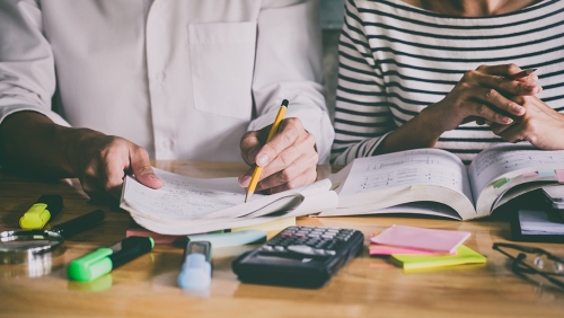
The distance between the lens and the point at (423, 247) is 104.7 cm.
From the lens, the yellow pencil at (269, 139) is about 129.7 cm away.
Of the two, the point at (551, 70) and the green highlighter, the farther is the point at (551, 70).
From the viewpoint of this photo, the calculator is 98.9 cm away.
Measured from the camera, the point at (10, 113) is 156.9 cm away.
